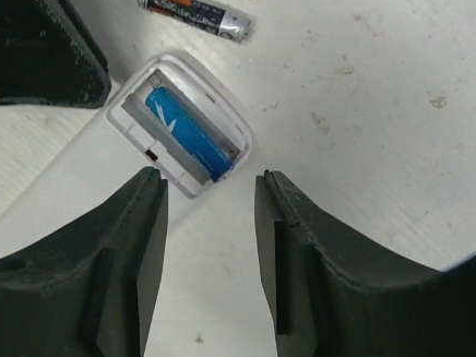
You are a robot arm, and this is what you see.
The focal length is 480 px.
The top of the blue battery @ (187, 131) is 18mm above the table.
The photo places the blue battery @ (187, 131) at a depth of 180mm.
